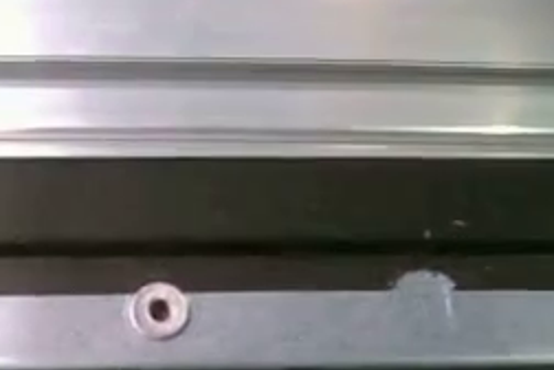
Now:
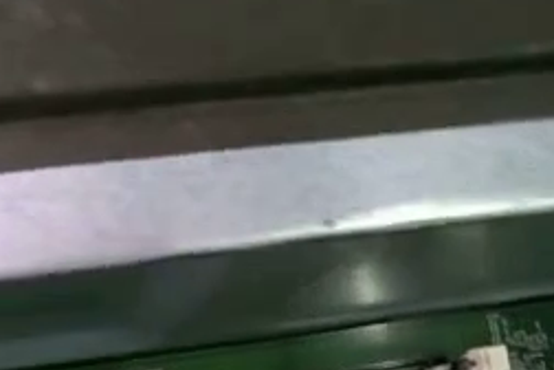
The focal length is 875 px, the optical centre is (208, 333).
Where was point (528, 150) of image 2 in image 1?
moved
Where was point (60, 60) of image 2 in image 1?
out of view
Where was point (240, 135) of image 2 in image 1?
out of view
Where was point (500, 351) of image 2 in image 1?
out of view
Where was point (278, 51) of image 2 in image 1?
out of view
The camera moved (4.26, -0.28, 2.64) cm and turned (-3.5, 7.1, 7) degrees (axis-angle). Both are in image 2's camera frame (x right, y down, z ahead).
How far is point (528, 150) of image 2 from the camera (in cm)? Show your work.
Same point in image 1: it moved, so can't triangulate
Estimated depth ≈ 6.0 cm
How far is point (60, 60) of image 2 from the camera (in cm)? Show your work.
Same point in image 1: out of view, so can't triangulate
Estimated depth ≈ 5.5 cm
